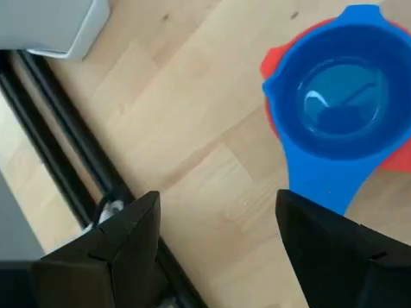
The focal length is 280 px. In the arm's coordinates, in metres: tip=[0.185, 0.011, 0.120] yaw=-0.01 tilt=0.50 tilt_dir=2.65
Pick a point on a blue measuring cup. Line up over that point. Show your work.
Blue measuring cup: pixel (345, 86)
Spot straight below the gripper: (279, 162)
Gap right in the image ≈ 0.044 m
Gap up in the image ≈ 0.055 m
Image right, in the arm's axes = (cos(yaw), sin(yaw)) = (cos(-0.01), sin(-0.01)) = (1.000, -0.010)
Image up, in the arm's axes = (-sin(yaw), cos(yaw)) = (0.010, 1.000)
Move = gap right × image right + gap up × image up = 0.044 × (1.000, -0.010) + 0.055 × (0.010, 1.000) = (0.045, 0.055) m
Goal = tip + move = (0.185, 0.011) + (0.045, 0.055) = (0.230, 0.066) m
Length of the move = √(0.045² + 0.055²) = 0.071 m
Lined up before moving (within 0.02 m)? 0.071 ≥ 0.02, so no
